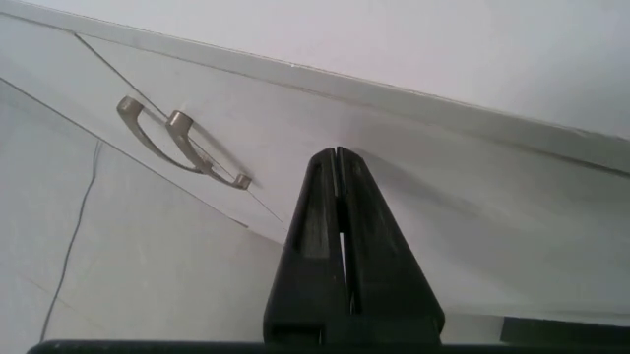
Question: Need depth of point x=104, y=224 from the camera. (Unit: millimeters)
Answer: The depth is 1157 millimetres.

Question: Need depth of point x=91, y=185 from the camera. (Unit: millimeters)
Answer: The depth is 1233 millimetres.

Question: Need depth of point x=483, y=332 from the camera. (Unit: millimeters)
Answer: The depth is 808 millimetres.

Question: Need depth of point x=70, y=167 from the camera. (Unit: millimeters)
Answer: The depth is 1288 millimetres.

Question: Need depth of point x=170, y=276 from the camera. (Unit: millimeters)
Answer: The depth is 1035 millimetres.

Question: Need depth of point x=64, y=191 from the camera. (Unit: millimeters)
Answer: The depth is 1253 millimetres.

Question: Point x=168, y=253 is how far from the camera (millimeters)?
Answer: I'd say 1063 millimetres.

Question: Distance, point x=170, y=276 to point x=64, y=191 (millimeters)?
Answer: ~617 millimetres

